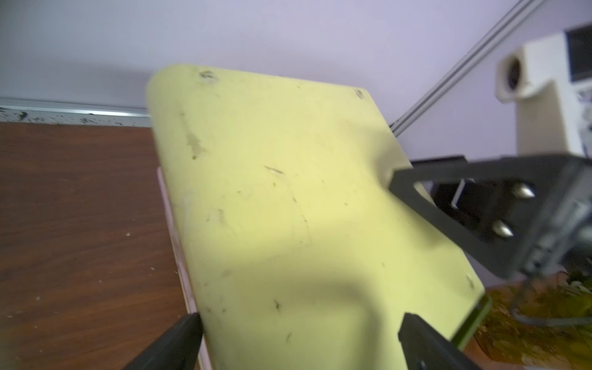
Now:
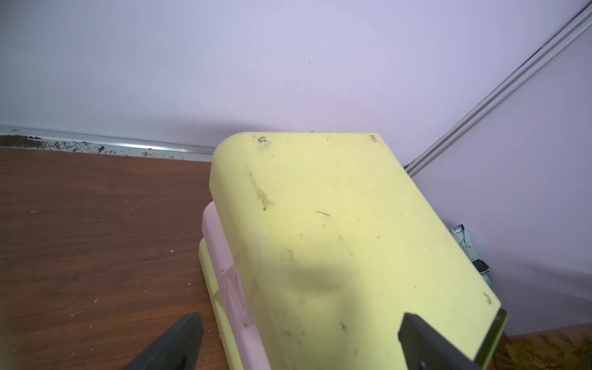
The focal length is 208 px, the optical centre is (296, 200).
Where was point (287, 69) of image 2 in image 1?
[249, 4]
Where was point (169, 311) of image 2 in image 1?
[131, 300]
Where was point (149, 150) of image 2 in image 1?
[89, 115]
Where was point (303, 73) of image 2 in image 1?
[270, 10]
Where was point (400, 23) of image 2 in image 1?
out of view
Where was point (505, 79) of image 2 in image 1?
[505, 19]
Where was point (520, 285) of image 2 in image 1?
hidden
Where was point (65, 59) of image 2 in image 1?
out of view
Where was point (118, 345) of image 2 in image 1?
[73, 342]
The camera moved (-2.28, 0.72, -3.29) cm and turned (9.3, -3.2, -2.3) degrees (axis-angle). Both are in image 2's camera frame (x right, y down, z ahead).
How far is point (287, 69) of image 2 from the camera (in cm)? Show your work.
Match in image 1: (249, 4)
Lens distortion: small, but non-square pixels can throw off triangulation
Depth by eye: about 35.3 cm
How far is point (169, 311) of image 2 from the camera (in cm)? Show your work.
Match in image 1: (131, 300)
Lens distortion: small, but non-square pixels can throw off triangulation
Depth by eye: about 26.4 cm
